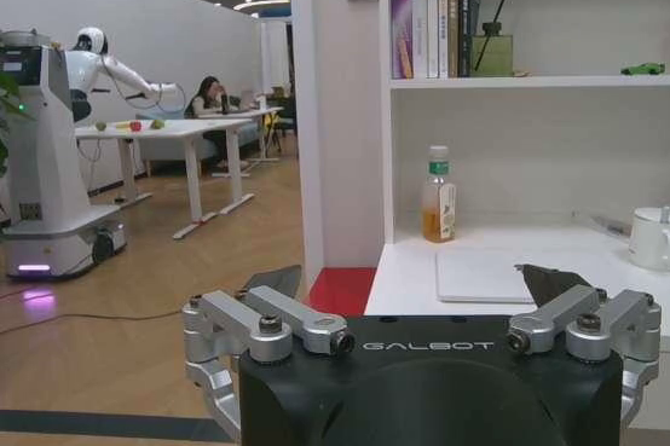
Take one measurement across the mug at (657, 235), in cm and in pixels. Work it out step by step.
Actual size ≈ 11.3 cm
Endpoints: (657, 208), (657, 270)
Size in pixels = 270 - 208 = 62 px
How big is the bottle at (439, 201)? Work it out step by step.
Actual size ≈ 20.2 cm
Endpoints: (439, 146), (439, 242)
Size in pixels = 242 - 146 = 96 px
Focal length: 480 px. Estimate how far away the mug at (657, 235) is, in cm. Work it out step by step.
Depth = focal length * actual size / size in pixels = 480 * 11.3 / 62 = 87.5 cm
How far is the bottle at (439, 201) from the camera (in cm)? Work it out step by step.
Depth = focal length * actual size / size in pixels = 480 * 20.2 / 96 = 101.0 cm
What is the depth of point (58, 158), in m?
2.551
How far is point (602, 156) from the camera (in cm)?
116.5
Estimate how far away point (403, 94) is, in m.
1.181
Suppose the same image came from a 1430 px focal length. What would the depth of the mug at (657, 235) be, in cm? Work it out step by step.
Depth = focal length * actual size / size in pixels = 1430 * 11.3 / 62 = 260.6 cm
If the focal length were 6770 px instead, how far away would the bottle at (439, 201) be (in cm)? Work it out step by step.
Depth = focal length * actual size / size in pixels = 6770 * 20.2 / 96 = 1424.5 cm
